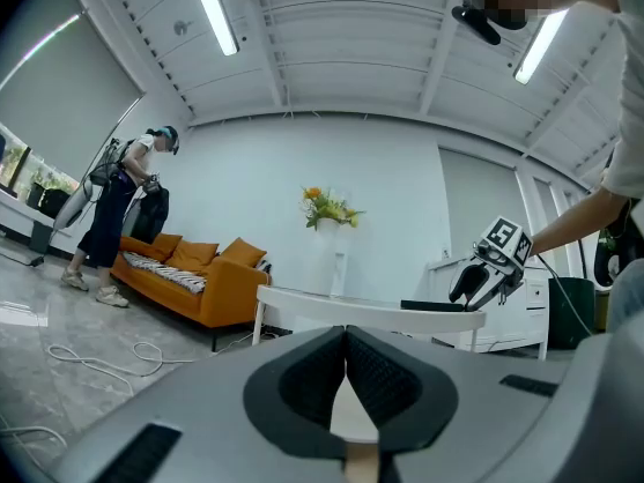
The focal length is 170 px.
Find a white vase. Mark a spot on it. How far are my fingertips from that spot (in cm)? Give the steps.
Where the fingertips would meet: at (354, 319), depth ≈ 11.0 cm
White vase: at (320, 254), depth ≈ 52.4 cm
Forward = object depth − fingertip depth = 52.4 − 11.0 = 41.4 cm
Right of the fingertips ≈ -7.4 cm
Down from the fingertips ≈ -0.5 cm
Distance = √(forward² + right² + down²) = √(41.4² + (-7.4)² + (-0.5)²) = 42.1 cm
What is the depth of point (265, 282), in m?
1.357
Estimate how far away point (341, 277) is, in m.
1.186
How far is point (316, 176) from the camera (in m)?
1.815
